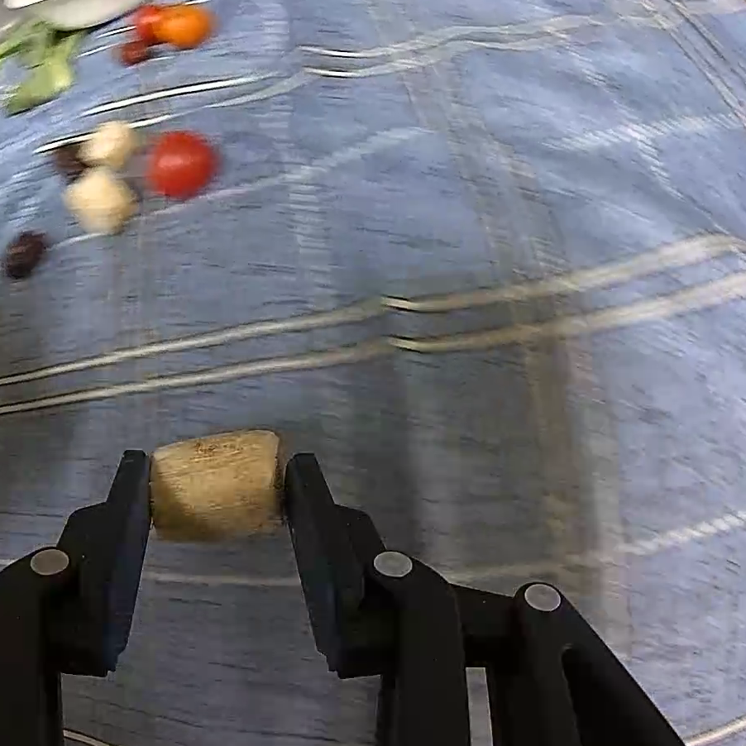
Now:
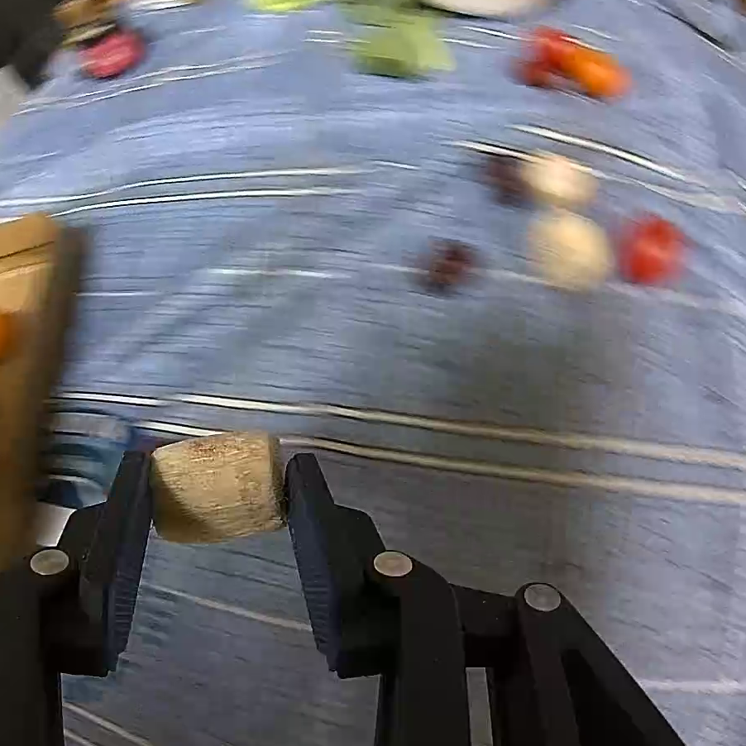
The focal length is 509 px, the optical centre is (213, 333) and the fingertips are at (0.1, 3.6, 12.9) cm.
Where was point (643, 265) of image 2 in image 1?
[162, 183]
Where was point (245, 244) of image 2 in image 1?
out of view
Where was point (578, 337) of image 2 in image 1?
[118, 269]
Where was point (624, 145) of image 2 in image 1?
[186, 81]
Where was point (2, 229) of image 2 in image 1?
out of view
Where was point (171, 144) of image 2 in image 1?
out of view
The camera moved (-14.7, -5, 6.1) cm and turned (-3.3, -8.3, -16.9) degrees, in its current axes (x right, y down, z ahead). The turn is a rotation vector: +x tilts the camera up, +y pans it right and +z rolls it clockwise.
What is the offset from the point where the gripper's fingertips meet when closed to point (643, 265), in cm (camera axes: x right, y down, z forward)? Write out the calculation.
In image 1: (162, 183)
Lens distortion: too large to triangulate
Depth ≈ 15.4 cm
Right of the camera ≈ 17.9 cm
Down from the camera ≈ -2.8 cm
From the fingertips = (right, down, depth) - fingertips = (17.9, -2.8, 15.4) - (0.1, 3.6, 12.9) = (17.8, -6.4, 2.5) cm
Would the fingertips close on that exact spot? no
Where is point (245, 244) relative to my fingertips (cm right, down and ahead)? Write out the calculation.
In image 1: out of view, so can't triangulate
Depth ≈ 26.6 cm
Right of the camera = (x - centre x) * depth / focal length = (245 - 213) * 26.6 / 509 = 1.7 cm
Down from the camera = (y - centre y) * depth / focal length = (244 - 333) * 26.6 / 509 = -4.7 cm
From the fingertips = (right, down, depth) - fingertips = (1.7, -4.7, 26.6) - (0.1, 3.6, 12.9) = (1.6, -8.3, 13.7) cm
Would the fingertips close on that exact spot? no
